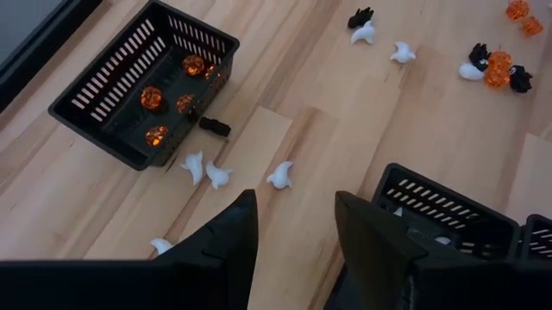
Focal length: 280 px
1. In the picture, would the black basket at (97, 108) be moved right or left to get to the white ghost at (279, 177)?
right
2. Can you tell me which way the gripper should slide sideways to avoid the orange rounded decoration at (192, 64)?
right
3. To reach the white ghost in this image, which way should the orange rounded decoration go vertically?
down
